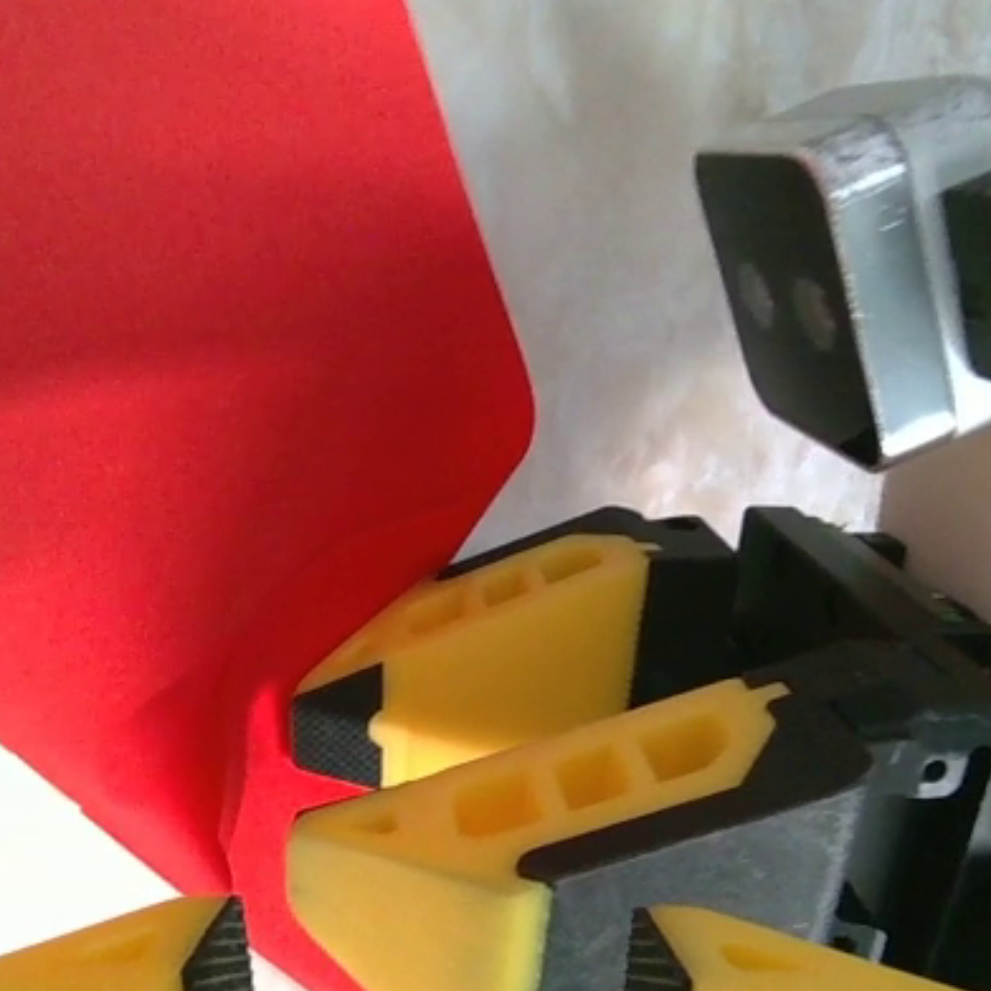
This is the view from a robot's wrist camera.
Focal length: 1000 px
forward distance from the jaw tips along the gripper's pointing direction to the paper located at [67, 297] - 50 millimeters.
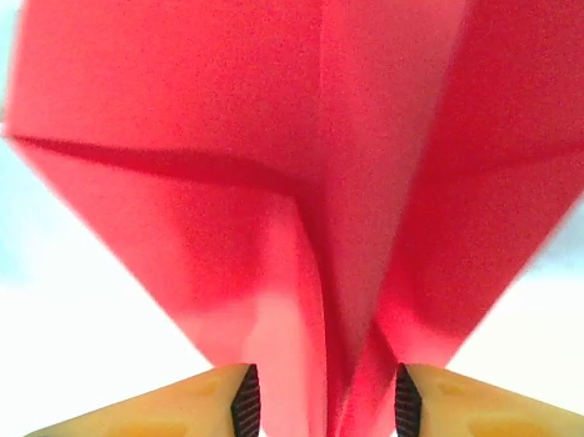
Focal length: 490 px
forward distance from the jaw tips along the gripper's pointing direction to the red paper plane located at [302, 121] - 32 millimeters.
